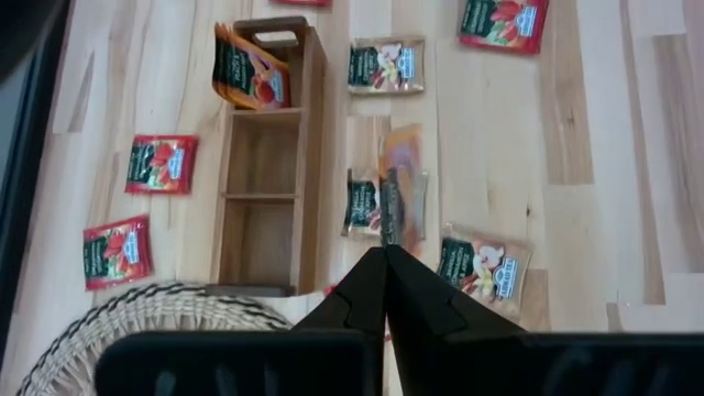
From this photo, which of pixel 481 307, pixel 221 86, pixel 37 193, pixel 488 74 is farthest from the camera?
pixel 37 193

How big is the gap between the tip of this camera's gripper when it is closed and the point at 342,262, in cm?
22.4

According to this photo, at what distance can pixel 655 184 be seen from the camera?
0.981 ft

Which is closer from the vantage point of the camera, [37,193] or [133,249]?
[133,249]

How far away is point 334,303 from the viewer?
0.226 ft

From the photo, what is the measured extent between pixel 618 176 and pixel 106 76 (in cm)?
54.4

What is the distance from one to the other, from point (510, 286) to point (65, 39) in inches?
22.54

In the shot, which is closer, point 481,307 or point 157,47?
point 481,307

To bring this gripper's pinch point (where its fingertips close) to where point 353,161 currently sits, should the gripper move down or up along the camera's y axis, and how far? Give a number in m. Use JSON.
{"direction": "up", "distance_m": 0.058}

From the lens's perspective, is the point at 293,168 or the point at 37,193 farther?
the point at 37,193

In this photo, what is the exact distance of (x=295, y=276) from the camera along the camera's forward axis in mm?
285

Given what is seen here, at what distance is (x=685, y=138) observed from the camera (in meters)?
0.30

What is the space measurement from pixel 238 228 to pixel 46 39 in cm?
35.4

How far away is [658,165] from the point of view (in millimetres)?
301

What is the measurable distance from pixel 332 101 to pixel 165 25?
0.755 ft

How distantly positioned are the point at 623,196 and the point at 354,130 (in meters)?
0.24

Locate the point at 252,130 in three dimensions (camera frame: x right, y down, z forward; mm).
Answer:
(-99, -69, 345)

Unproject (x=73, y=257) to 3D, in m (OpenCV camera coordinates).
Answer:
(-0.299, 0.060, 0.375)

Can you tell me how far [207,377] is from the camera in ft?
0.12

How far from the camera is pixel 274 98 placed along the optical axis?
33.7 centimetres

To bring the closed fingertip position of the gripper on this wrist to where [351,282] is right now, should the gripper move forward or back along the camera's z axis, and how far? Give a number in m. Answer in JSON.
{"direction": "back", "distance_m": 0.031}

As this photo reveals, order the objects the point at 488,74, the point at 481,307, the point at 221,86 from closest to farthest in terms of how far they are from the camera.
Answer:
the point at 481,307 < the point at 221,86 < the point at 488,74

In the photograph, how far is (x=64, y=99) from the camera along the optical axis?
416 millimetres

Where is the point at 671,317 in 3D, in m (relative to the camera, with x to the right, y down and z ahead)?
(0.252, 0.092, 0.280)

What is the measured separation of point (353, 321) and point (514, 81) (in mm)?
339

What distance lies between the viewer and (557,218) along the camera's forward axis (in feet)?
1.00

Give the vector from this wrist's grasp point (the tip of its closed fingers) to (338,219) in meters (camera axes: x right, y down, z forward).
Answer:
(-0.025, -0.002, 0.228)
